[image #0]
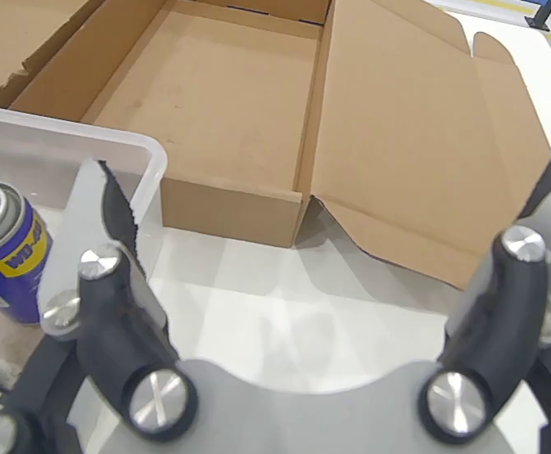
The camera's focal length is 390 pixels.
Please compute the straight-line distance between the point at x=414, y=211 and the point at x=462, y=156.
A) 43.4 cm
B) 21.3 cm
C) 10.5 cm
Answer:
C
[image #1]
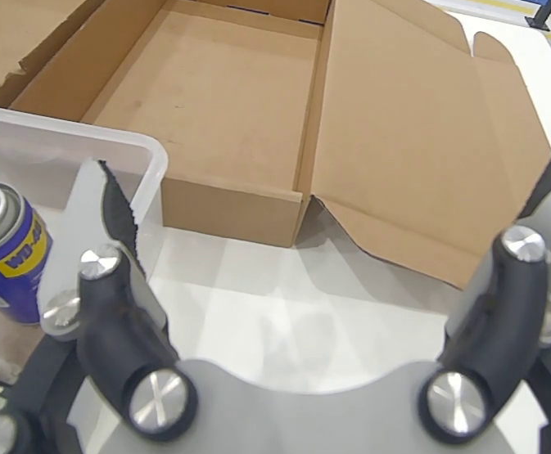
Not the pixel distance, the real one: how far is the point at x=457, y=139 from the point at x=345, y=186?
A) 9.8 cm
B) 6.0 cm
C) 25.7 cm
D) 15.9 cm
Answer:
D
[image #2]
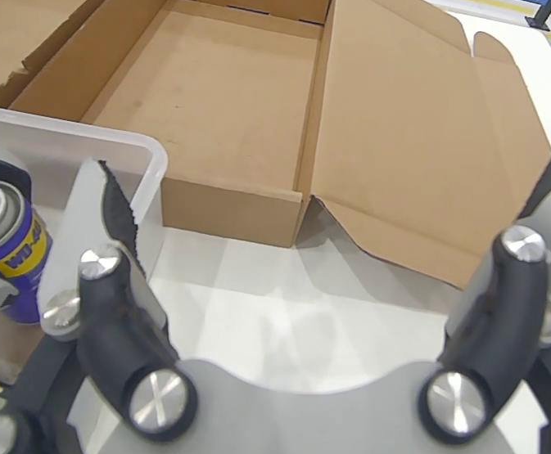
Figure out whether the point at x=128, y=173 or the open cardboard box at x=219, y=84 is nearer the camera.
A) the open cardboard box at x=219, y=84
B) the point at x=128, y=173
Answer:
B
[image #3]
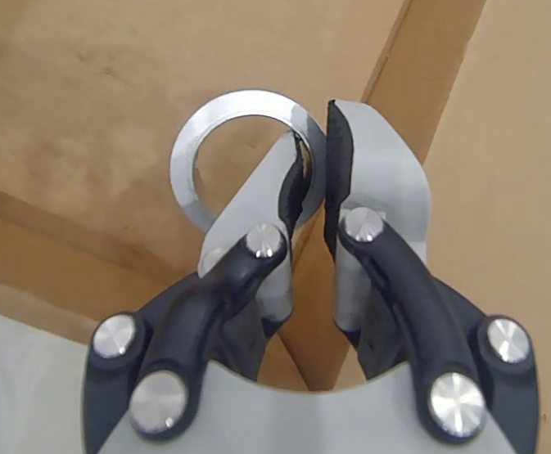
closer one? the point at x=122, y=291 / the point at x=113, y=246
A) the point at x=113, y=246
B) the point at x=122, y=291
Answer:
B
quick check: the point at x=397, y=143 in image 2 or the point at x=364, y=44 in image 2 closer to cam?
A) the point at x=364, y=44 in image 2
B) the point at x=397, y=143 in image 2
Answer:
B
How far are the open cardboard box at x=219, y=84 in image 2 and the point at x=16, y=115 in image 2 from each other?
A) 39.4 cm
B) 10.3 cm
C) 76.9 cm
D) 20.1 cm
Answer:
D
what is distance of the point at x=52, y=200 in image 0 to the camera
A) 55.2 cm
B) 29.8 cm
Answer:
B
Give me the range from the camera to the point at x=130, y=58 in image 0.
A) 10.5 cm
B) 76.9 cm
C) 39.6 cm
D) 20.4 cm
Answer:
C
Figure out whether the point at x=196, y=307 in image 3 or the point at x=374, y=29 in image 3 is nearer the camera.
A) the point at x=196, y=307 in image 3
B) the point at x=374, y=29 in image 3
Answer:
A
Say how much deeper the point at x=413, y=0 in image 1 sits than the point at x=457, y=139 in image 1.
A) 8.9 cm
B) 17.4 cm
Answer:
A
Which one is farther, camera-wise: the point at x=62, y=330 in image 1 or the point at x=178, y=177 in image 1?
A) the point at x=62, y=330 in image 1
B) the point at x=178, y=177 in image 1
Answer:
B
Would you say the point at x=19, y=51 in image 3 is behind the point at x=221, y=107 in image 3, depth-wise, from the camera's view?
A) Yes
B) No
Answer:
A
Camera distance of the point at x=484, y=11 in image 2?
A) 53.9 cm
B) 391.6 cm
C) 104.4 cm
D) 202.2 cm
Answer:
D
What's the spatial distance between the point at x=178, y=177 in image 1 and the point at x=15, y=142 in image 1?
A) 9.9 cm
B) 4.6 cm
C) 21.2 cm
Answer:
A
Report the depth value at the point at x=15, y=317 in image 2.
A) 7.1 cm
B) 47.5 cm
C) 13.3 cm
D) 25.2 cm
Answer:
D
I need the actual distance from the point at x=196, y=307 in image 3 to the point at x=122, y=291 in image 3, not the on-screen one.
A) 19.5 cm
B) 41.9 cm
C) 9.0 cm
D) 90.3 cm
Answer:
C
